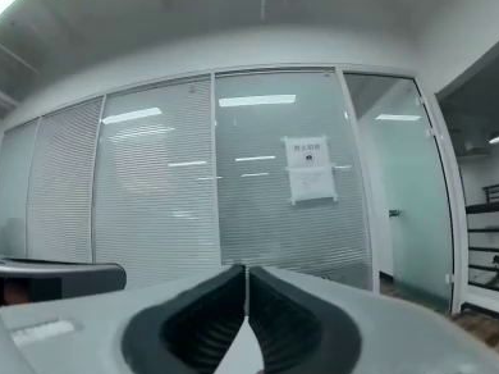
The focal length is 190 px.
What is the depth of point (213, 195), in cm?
140.4
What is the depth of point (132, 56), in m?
1.73
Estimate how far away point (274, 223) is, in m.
1.34
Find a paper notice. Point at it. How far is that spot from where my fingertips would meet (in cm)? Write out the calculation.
Where the fingertips would meet: pixel (230, 263), depth ≈ 10.7 cm
Paper notice: pixel (310, 174), depth ≈ 138.5 cm
Forward = object depth - fingertip depth = 138.5 - 10.7 = 127.8 cm
Right of the fingertips ≈ 50.5 cm
Down from the fingertips ≈ -3.2 cm
Straight-line distance = √(forward² + right² + down²) = √(127.8² + 50.5² + (-3.2)²) = 137.5 cm
